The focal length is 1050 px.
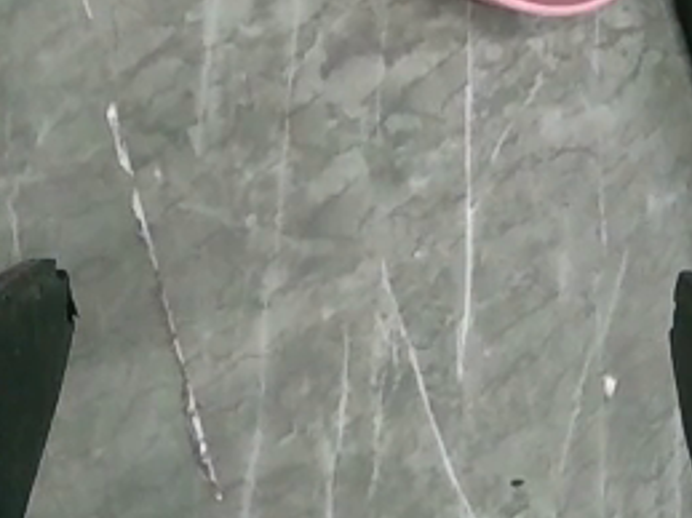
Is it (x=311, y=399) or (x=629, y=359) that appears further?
(x=629, y=359)

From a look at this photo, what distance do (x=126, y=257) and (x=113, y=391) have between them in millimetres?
33

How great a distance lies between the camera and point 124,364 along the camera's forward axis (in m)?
0.269

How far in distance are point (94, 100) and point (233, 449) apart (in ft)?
0.328

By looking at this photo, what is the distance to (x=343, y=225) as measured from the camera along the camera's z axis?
1.043ft

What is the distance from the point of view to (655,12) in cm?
43.9

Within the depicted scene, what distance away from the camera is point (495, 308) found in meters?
0.359

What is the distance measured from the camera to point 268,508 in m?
0.295

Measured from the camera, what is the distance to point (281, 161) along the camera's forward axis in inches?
11.98

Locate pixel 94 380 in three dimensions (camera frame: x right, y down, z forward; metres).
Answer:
(-0.061, 0.029, 0.264)

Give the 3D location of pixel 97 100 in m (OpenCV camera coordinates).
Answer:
(-0.063, -0.041, 0.268)

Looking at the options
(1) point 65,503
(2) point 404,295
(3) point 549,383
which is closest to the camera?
(1) point 65,503

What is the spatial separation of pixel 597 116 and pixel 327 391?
0.170m

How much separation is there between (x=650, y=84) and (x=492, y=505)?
192mm

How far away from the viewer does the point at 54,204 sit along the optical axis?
0.851 feet

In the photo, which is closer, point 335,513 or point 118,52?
point 118,52

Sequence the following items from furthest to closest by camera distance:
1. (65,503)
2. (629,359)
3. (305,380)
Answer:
(629,359), (305,380), (65,503)

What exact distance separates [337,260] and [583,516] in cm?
14.5

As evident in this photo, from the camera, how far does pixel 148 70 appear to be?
0.278 meters

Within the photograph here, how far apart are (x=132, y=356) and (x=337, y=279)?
0.070 metres

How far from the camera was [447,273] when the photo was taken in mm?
345

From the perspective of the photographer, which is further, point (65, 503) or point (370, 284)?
point (370, 284)

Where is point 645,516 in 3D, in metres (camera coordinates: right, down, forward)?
(0.116, 0.099, 0.407)
